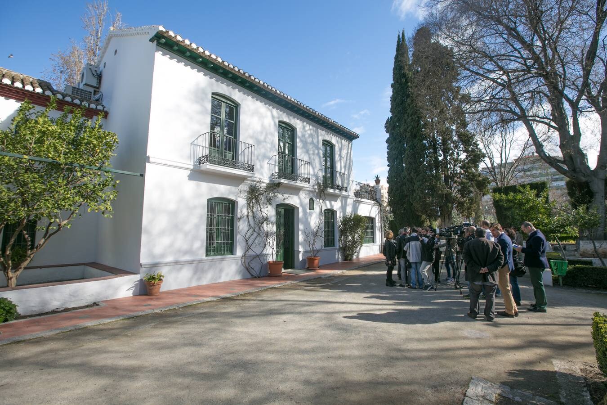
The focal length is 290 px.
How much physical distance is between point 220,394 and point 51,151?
6.21 meters

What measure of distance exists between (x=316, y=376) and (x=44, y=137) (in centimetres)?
724

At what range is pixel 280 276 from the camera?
1066cm

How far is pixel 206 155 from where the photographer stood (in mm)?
9070

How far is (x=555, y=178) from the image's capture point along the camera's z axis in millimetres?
53031

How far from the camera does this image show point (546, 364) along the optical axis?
145 inches

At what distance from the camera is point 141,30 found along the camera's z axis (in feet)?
29.4

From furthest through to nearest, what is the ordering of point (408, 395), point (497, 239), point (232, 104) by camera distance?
point (232, 104) → point (497, 239) → point (408, 395)

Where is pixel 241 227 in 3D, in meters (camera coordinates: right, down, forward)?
(-2.15, 0.86, 10.16)

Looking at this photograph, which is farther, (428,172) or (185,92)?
(428,172)

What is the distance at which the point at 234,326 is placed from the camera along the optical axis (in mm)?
5301

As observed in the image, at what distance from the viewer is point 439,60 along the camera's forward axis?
11.9m

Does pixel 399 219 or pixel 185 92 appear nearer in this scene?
pixel 185 92

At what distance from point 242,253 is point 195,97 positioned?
5306 mm

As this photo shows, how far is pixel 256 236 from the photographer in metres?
10.6

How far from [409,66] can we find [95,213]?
1582 centimetres

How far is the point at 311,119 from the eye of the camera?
14.0 meters

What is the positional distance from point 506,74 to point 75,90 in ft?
51.3

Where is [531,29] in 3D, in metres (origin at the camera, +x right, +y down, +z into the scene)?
(8.00, -6.09, 10.34)

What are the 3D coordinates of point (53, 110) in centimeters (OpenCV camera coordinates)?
(-738, -270, 868)

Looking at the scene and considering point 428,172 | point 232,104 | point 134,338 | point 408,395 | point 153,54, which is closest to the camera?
point 408,395

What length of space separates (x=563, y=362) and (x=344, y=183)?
12506mm

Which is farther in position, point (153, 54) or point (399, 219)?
point (399, 219)
